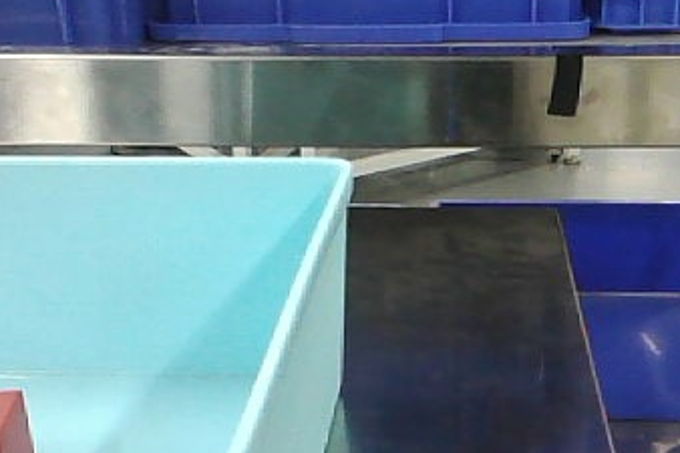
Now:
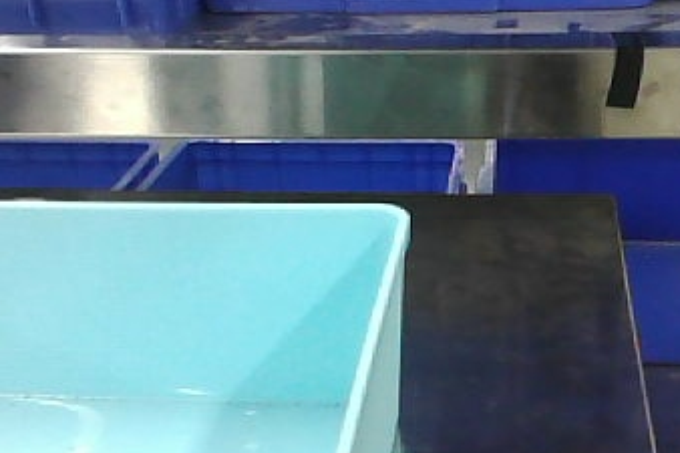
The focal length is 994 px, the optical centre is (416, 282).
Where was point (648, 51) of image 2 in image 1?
[587, 59]
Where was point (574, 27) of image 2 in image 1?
[515, 47]
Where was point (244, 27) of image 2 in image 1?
[188, 45]
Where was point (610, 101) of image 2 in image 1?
[551, 109]
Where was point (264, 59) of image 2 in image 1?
[206, 64]
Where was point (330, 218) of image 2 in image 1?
[273, 172]
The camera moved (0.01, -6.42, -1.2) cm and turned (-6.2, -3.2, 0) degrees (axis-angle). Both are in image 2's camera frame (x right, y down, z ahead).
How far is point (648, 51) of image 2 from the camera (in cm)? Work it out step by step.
Same point in image 1: (587, 59)
Lens distortion: small
With the camera's turn undone = (587, 59) rotated by (6.2, 3.2, 0) degrees = (651, -61)
Disparity in y = -61 - 51 = -112 px
Pixels from centre = -61 - 282 = -343 px
Depth = (focal length × move down - pixels from centre × move ahead) / disparity = (994 × (-6.42) - (-343) × (-1.2)) / (-112) = (-6381.48 - 411.6) / (-112) = -6793.08 / (-112) = 60.7 cm
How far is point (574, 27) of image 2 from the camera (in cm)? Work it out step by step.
Same point in image 1: (515, 47)
Lens distortion: small
With the camera's turn undone = (515, 47) rotated by (6.2, 3.2, 0) degrees = (576, -72)
Disparity in y = -72 - 27 = -99 px
Pixels from centre = -72 - 282 = -354 px
Depth = (focal length × move down - pixels from centre × move ahead) / disparity = (994 × (-6.42) - (-354) × (-1.2)) / (-99) = (-6381.48 - 424.8) / (-99) = -6806.28 / (-99) = 68.8 cm
